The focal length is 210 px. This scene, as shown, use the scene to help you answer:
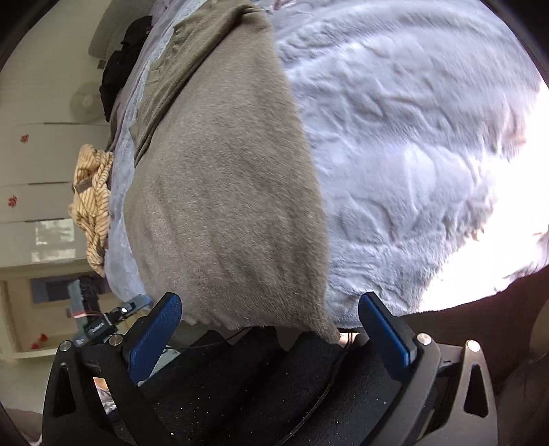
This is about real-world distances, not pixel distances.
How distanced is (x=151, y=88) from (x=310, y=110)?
447 millimetres

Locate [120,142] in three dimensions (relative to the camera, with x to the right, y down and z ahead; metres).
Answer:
(-0.538, -0.331, 0.569)

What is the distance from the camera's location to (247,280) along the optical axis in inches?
5.63

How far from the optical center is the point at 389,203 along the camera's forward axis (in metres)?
0.08

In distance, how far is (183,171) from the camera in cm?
15.1

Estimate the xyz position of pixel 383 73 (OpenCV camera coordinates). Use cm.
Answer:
(5.3, -7.4, 6.6)

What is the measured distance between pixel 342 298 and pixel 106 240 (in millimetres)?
922

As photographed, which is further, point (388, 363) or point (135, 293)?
point (135, 293)

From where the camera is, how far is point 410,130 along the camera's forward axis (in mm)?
70

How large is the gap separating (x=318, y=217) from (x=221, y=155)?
0.07m

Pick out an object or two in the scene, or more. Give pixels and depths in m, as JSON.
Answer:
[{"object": "striped yellow garment", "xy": [91, 205], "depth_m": 0.634}, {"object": "pale lavender bedspread", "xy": [394, 154], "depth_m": 0.077}]

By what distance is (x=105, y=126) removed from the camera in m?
1.59

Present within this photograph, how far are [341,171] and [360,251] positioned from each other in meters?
0.04

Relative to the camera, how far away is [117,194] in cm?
54.1

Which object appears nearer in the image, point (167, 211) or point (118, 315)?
point (167, 211)

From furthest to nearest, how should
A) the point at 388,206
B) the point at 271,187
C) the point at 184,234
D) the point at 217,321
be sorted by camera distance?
the point at 217,321, the point at 184,234, the point at 271,187, the point at 388,206

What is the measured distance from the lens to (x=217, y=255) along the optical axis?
153 mm

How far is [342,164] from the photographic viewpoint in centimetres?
9.3
